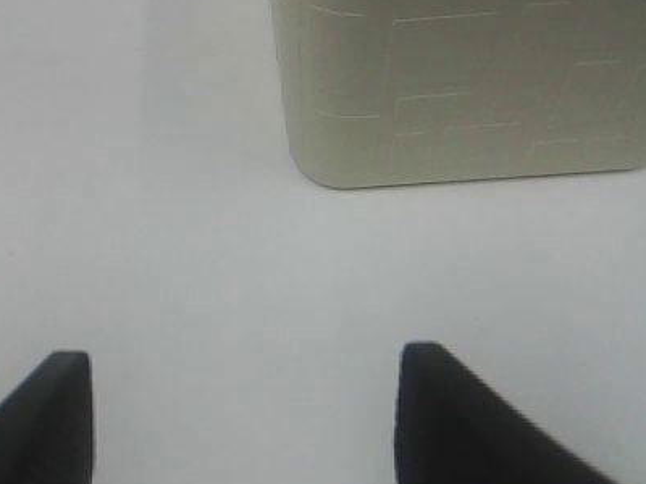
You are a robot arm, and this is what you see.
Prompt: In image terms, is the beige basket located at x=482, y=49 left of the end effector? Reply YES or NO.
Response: NO

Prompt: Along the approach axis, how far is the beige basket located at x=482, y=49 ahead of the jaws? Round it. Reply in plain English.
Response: The axial distance from the jaws to the beige basket located at x=482, y=49 is 27 cm.

